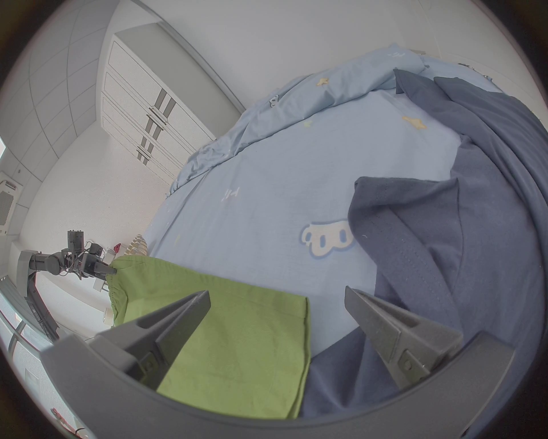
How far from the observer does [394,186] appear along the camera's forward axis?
85 millimetres

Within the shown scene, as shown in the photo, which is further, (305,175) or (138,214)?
(138,214)

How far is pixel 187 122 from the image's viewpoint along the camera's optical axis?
1004mm

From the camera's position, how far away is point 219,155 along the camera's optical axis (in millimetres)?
533

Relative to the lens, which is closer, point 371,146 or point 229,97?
point 371,146

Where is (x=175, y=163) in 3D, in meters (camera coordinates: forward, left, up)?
(1.521, 1.177, 0.672)

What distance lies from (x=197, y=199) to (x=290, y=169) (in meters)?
0.335

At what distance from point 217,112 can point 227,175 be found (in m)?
1.172

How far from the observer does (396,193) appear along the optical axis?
0.085m

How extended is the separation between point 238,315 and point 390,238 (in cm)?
14.0

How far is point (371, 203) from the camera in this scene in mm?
93

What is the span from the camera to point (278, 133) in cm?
36.5

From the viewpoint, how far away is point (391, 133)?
0.138 meters

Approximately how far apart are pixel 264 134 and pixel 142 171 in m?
2.395

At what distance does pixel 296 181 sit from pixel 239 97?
61.34 inches

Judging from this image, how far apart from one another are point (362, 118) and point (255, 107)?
50.3cm

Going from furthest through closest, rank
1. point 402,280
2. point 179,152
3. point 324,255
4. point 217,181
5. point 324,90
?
point 179,152
point 217,181
point 324,90
point 324,255
point 402,280

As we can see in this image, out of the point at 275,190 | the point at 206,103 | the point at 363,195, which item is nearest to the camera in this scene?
the point at 363,195

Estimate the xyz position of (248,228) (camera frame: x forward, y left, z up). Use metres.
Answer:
(0.194, 0.033, -0.012)

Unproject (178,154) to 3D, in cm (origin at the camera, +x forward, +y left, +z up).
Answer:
(136.6, 103.1, 71.5)

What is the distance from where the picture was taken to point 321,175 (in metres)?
0.170

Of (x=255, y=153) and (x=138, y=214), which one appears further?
(x=138, y=214)

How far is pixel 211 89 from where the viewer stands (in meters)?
1.035
